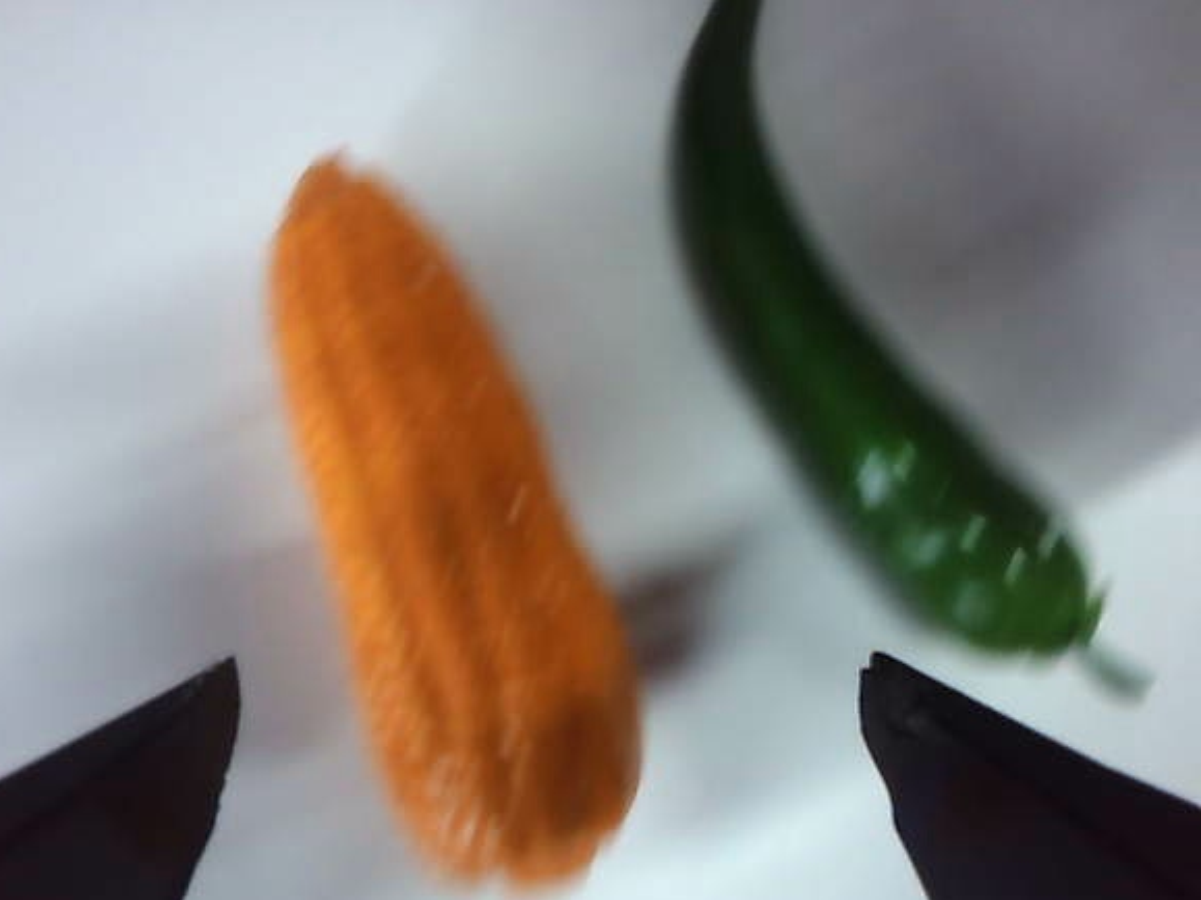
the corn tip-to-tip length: 13 cm
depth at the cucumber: 18 cm
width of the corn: 4 cm
